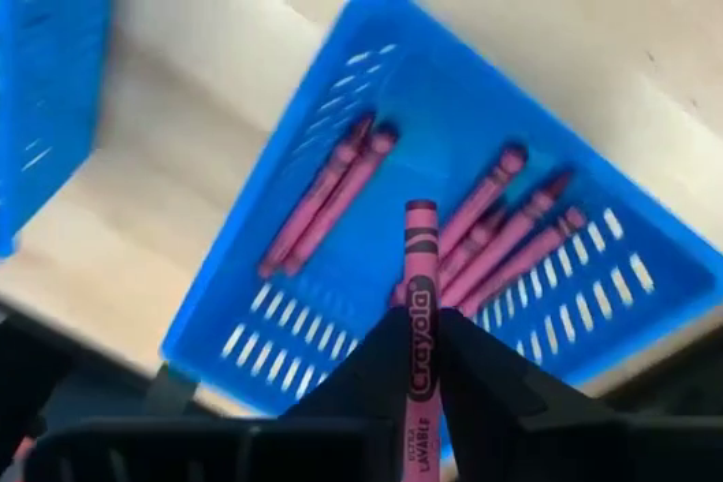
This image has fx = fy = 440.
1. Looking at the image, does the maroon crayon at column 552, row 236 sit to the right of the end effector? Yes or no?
yes
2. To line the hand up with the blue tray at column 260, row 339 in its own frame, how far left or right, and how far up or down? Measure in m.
left by 0.063 meters and down by 0.047 meters
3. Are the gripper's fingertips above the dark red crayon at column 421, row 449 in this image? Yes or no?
yes
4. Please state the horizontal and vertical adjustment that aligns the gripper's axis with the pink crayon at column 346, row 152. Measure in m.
left by 0.024 meters and up by 0.033 meters
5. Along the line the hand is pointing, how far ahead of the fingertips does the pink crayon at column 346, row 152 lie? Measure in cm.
6.4 centimeters
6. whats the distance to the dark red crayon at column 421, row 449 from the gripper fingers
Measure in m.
0.029 meters
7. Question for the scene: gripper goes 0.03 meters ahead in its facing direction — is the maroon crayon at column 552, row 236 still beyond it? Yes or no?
yes
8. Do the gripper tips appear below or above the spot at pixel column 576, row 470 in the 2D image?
above
